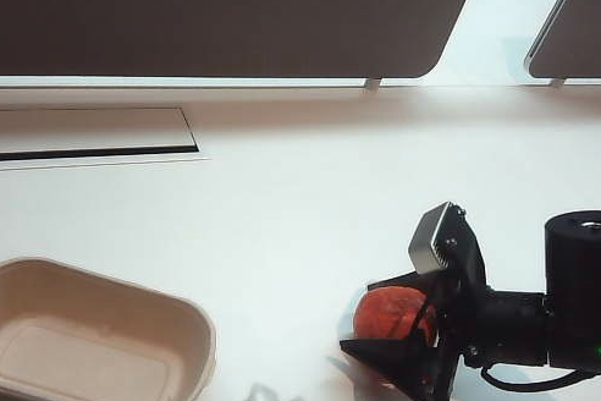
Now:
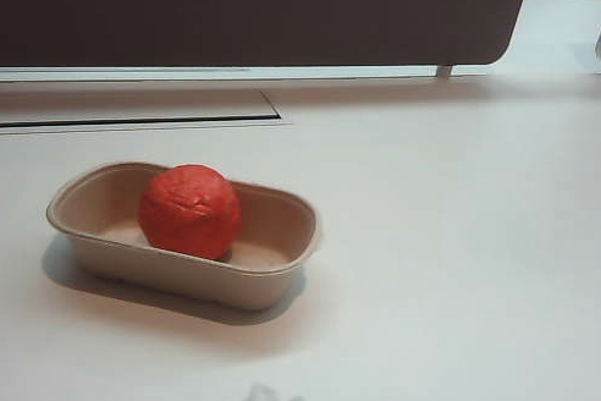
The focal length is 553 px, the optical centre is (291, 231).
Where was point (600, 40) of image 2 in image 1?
[529, 55]
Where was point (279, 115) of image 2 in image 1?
[196, 146]
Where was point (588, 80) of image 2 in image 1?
[512, 94]
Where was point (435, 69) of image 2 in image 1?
[364, 81]
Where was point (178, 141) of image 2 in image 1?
[87, 186]
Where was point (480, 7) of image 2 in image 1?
[413, 27]
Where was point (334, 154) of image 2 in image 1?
[247, 206]
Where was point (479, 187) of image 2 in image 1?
[382, 253]
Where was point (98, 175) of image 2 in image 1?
out of view
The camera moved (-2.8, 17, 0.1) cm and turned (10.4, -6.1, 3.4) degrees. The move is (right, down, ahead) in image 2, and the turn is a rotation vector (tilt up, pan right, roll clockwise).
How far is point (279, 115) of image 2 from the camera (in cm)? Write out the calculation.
Match in image 1: (196, 146)
Lens distortion: small
Corrected for the turn = (196, 146) rotated by (-10.4, 6.1, -3.4) degrees = (255, 251)
Parallax in y = 251 − 115 = 136 px
Pixels from centre = 251 − 231 = 20 px
Depth = (focal length × move down − pixels from centre × move ahead) ÷ parallax = (553 × 17 − 20 × 0.1) ÷ 136 = (9401 − 2) ÷ 136 = 9399 ÷ 136 = 69.1 cm
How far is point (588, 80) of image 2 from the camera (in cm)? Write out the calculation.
Match in image 1: (512, 94)
Lens distortion: small
Corrected for the turn = (512, 94) rotated by (-10.4, 6.1, -3.4) degrees = (570, 178)
Parallax in y = 178 − 80 = 98 px
Pixels from centre = 178 − 231 = -53 px
Depth = (focal length × move down − pixels from centre × move ahead) ÷ parallax = (553 × 17 − (-53) × 0.1) ÷ 98 = (9401 − (-5.3)) ÷ 98 = 9406.3 ÷ 98 = 96.0 cm
